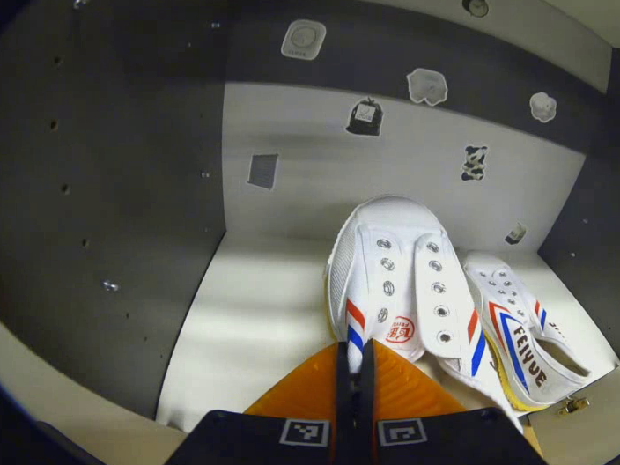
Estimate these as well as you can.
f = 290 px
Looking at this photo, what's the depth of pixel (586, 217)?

257 mm

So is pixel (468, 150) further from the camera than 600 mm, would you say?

Nope

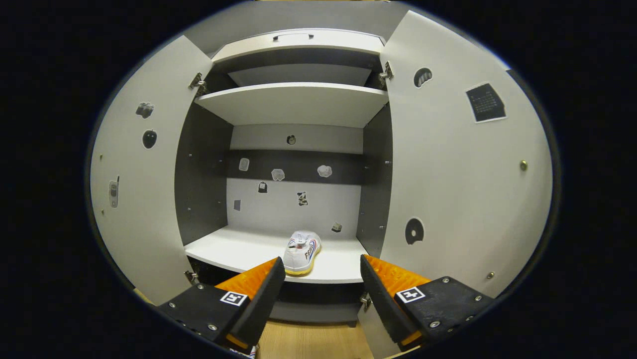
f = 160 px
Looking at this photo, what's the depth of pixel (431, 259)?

131 mm

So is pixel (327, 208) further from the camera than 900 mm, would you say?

Nope

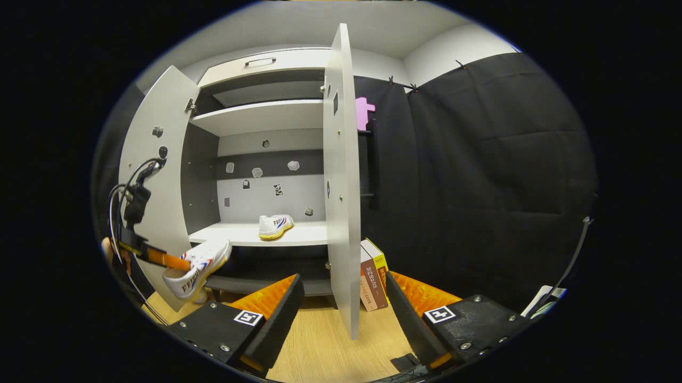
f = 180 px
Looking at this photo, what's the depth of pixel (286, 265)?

607 mm

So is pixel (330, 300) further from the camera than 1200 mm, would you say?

Nope

